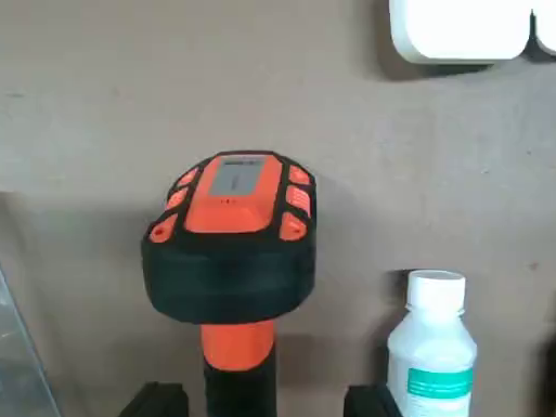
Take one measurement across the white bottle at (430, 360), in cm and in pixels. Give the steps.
Actual size: about 4.3 cm
Opposite edges: (388, 357), (474, 364)
Apparent size = sqrt((474 - 388)^2 + (364 - 357)^2) = 86 px
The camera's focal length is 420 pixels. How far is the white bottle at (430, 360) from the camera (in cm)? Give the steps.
Depth = focal length * actual size / apparent size = 420 * 4.3 / 86 = 21.0 cm
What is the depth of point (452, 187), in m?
0.231
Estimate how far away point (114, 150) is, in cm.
22.9
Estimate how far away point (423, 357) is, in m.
0.208
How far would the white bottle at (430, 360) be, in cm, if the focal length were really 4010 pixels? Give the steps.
Depth = focal length * actual size / apparent size = 4010 * 4.3 / 86 = 200.5 cm
